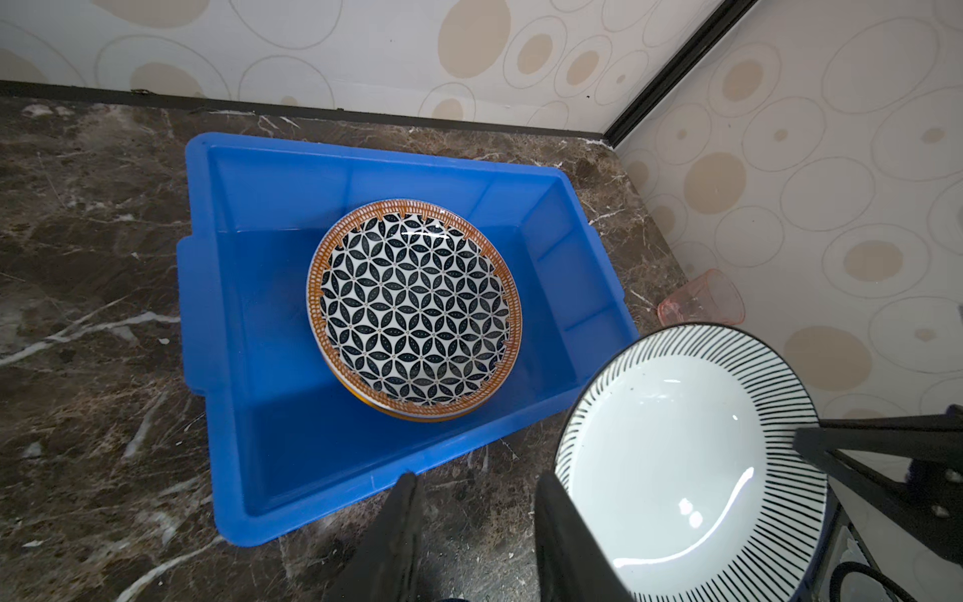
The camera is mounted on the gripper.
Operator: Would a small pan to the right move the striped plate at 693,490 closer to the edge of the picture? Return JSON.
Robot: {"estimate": "no"}
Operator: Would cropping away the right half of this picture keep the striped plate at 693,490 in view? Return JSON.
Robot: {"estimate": "no"}
